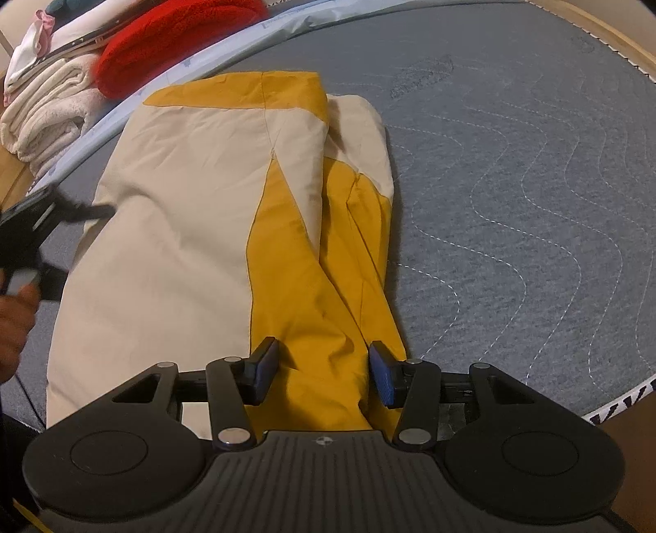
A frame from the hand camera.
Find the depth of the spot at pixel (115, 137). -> Close to 62.9 centimeters.
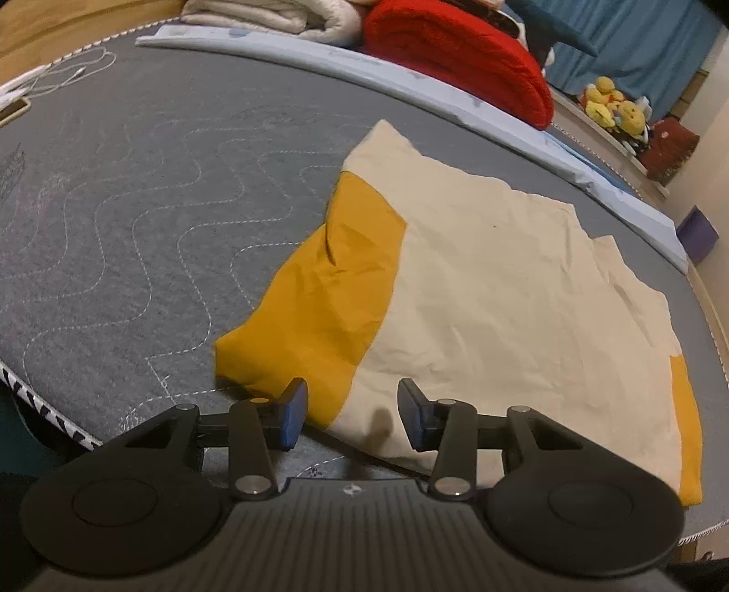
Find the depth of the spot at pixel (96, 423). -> Close to 15.1 centimeters.
